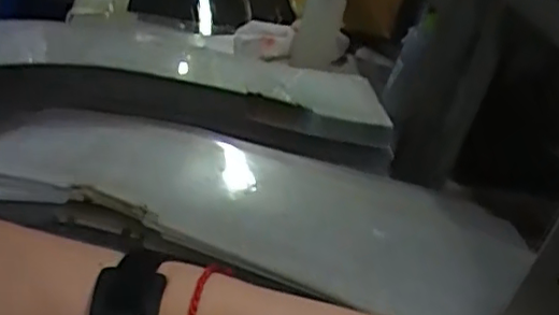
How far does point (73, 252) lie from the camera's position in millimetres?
367

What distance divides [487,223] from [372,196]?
138 millimetres

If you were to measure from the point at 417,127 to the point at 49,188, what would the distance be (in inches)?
15.10

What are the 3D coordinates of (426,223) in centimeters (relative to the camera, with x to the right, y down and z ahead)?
(12.1, 5.5, 56.5)

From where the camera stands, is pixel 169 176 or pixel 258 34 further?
pixel 258 34

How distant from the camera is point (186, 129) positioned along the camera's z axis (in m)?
0.567

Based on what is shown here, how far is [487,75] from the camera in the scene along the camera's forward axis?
63.0 centimetres

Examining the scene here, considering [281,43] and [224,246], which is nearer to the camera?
[224,246]

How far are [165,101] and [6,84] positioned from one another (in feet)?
0.440

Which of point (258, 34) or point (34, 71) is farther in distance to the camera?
point (258, 34)

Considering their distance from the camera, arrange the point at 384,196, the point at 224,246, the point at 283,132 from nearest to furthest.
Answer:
1. the point at 224,246
2. the point at 384,196
3. the point at 283,132

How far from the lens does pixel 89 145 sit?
0.520m

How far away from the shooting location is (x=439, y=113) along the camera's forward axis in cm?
67.5

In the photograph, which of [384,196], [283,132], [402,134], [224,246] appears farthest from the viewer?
[402,134]

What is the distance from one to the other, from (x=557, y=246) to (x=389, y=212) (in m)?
0.160

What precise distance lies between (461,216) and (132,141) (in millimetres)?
297

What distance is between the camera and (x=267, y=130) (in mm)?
607

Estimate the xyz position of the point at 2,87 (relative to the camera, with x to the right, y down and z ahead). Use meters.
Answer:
(-0.236, -0.060, 0.562)

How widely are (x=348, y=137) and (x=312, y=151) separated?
3.8 centimetres

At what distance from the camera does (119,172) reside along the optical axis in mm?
501

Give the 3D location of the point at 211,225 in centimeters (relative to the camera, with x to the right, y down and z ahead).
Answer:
(-4.7, 4.7, 46.3)

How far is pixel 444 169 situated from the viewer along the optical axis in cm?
65.7

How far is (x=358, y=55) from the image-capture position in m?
1.076
